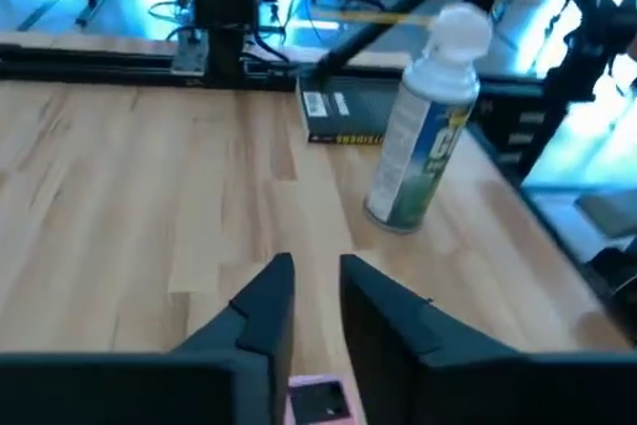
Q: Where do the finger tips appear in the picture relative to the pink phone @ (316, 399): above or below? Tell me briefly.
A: In the picture, the finger tips are above the pink phone @ (316, 399).
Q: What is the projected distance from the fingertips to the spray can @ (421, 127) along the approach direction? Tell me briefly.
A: Looks like 25.3cm.
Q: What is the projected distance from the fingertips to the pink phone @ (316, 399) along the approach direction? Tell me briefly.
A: Looks like 11.7cm.
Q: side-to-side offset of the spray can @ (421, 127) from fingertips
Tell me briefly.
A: Best guess: 10.9cm right.
